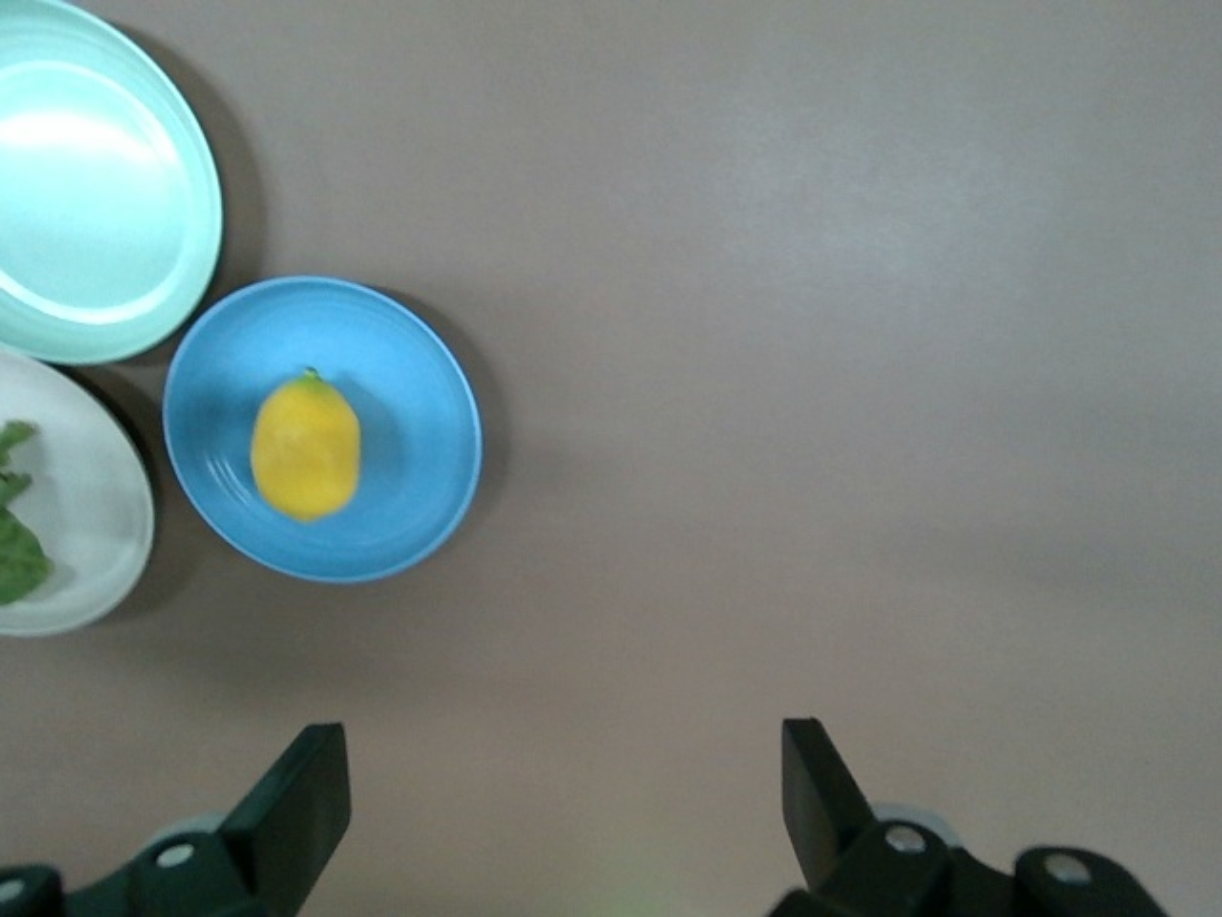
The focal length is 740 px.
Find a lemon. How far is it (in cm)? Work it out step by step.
Position in the image: (308, 446)
Edge pixels: (305, 369), (305, 520)
Apparent size = 520 - 369 = 151 px
Real size ≈ 9.1 cm
Distance from the camera = focal length · real size / apparent size = 740 · 9.1 / 151 = 44.6 cm
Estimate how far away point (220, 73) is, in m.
0.424
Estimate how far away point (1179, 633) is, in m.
0.535
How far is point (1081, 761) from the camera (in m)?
0.564
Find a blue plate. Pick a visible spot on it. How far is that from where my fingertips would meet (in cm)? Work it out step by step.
Where the fingertips would meet: pixel (567, 730), depth ≈ 16.4 cm
Blue plate: pixel (411, 373), depth ≈ 46.4 cm
Forward = object depth - fingertip depth = 46.4 - 16.4 = 30.0 cm
Right of the fingertips ≈ -11.7 cm
Down from the fingertips ≈ -11.5 cm
Distance = √(forward² + right² + down²) = √(30.0² + (-11.7)² + (-11.5)²) = 34.2 cm
